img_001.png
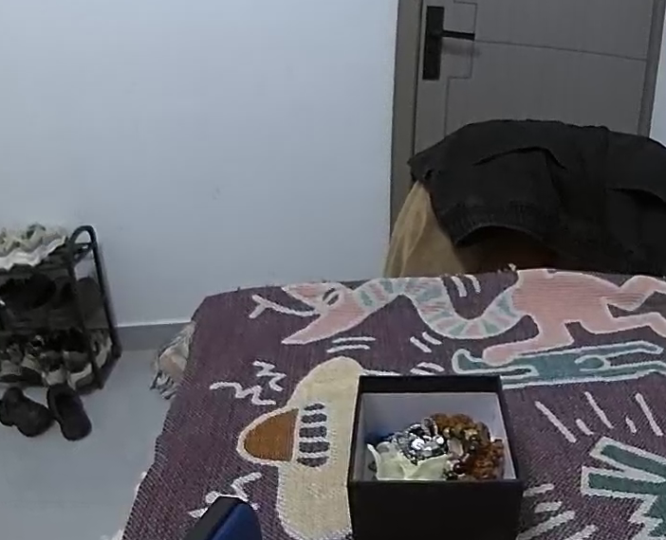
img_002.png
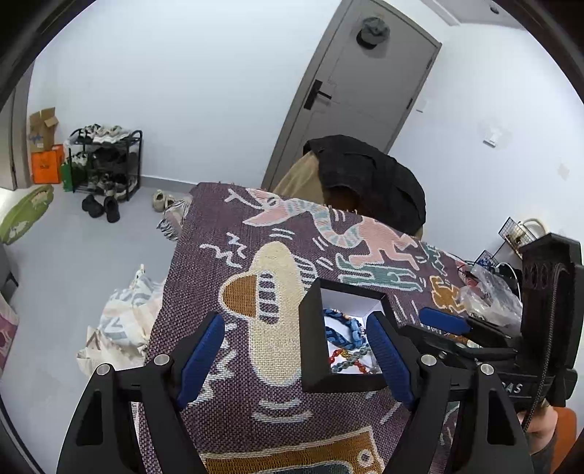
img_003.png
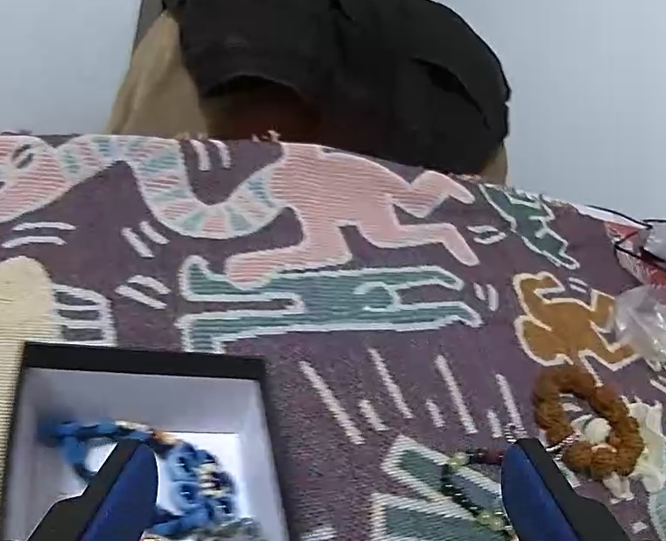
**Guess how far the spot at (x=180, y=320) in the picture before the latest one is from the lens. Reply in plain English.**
The image puts the spot at (x=180, y=320) in the picture before the latest one at a depth of 19.9 centimeters.

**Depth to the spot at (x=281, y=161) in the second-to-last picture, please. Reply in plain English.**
The distance between the lens and the spot at (x=281, y=161) in the second-to-last picture is 160.6 centimeters.

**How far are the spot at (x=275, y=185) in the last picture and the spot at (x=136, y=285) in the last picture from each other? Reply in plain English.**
The actual distance between the spot at (x=275, y=185) in the last picture and the spot at (x=136, y=285) in the last picture is close to 16.0 centimeters.

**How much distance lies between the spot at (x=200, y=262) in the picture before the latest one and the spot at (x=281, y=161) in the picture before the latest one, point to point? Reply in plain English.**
The spot at (x=200, y=262) in the picture before the latest one and the spot at (x=281, y=161) in the picture before the latest one are 151.0 centimeters apart.

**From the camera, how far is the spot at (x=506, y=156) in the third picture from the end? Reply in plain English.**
The spot at (x=506, y=156) in the third picture from the end lies at roughly 83.6 centimeters from the camera.

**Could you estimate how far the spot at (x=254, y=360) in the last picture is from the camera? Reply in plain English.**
The camera is separated from the spot at (x=254, y=360) in the last picture by 22.3 centimeters.

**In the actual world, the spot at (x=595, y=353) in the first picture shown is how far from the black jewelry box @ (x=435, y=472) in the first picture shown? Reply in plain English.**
Measured point to point, the spot at (x=595, y=353) in the first picture shown and the black jewelry box @ (x=435, y=472) in the first picture shown are 27.8 centimeters apart.

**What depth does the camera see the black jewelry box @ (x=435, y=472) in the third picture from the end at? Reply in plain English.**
The distance between the camera and the black jewelry box @ (x=435, y=472) in the third picture from the end comes out to 34.5 centimeters.

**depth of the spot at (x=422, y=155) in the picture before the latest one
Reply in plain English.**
Along the camera's viewing axis, the spot at (x=422, y=155) in the picture before the latest one is 128.7 centimeters out.

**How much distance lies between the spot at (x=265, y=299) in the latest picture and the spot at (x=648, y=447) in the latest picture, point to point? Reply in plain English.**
The distance from the spot at (x=265, y=299) in the latest picture to the spot at (x=648, y=447) in the latest picture is 28.1 centimeters.

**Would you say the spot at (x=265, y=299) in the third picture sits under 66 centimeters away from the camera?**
Yes

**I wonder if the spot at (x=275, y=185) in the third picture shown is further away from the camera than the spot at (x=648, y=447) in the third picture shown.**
Yes

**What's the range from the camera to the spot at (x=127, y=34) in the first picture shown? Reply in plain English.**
From the lens, the spot at (x=127, y=34) in the first picture shown is about 169.8 centimeters away.

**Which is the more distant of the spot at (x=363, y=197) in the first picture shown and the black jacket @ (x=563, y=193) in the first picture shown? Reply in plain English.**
Of the two, the spot at (x=363, y=197) in the first picture shown and the black jacket @ (x=563, y=193) in the first picture shown, the farther is the spot at (x=363, y=197) in the first picture shown.

